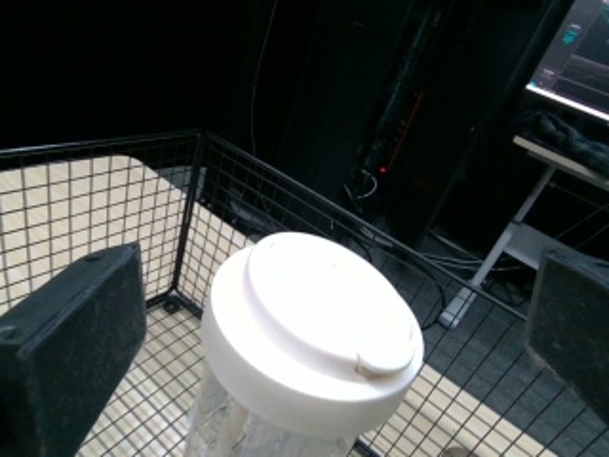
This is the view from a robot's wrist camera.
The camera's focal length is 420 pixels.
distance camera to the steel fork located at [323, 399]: no steel fork in view
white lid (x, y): [316, 330]
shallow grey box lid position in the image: not visible
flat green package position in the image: can't see any flat green package
